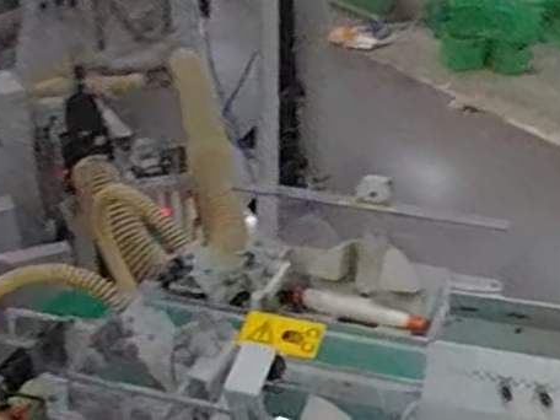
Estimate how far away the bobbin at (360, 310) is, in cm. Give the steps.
Opposite edges: (290, 295), (429, 324)
Real size ≈ 21.2 cm
Size in the image = √((429 - 290)² + (324 - 295)²) = 142 px
Focal length ≈ 790 px
Distance from the camera = focal length × real size / size in the image = 790 × 21.2 / 142 = 117.9 cm
